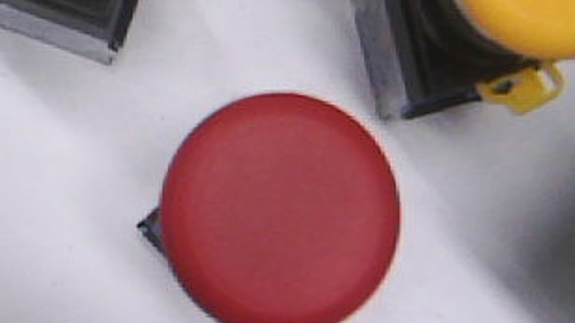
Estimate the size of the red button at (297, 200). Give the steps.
Physical span ≈ 3.7 cm
Edges: (186, 290), (373, 140)
Span in the image = √((373 - 186)² + (290 - 140)²) = 240 px
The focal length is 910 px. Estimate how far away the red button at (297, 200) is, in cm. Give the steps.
Depth = focal length × physical span / span in the image = 910 × 3.7 / 240 = 14.0 cm
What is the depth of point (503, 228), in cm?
22.4
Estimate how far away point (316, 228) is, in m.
0.142
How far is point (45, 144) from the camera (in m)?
0.212
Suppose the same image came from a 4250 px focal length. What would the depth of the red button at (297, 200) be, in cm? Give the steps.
Depth = focal length × physical span / span in the image = 4250 × 3.7 / 240 = 65.5 cm
